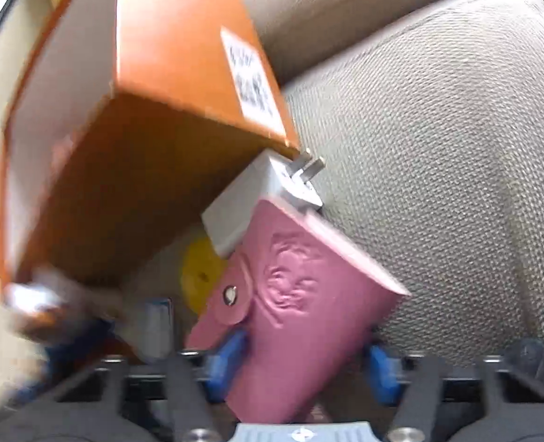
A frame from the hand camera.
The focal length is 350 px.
1. delta depth the point at column 498, row 107 vs the point at column 106, row 405, in meters? Digits only.
0.088
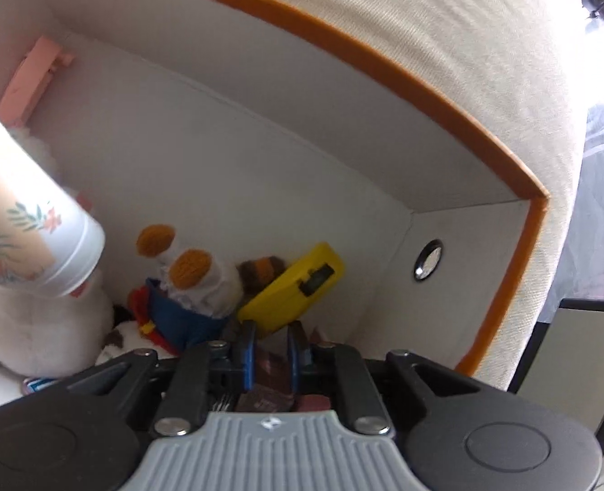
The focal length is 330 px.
2. delta depth the point at column 493, row 374 vs the point at column 240, row 382, in meters? Digits only.
0.107
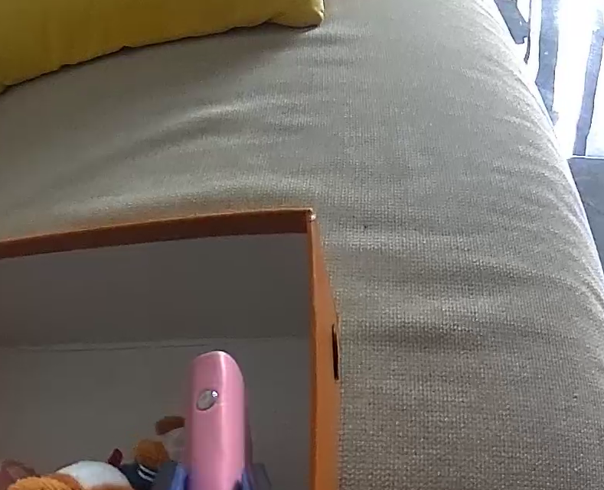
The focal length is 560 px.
3. delta depth the point at column 91, row 168 vs the point at column 17, row 343, in meters? Digits only.
0.132
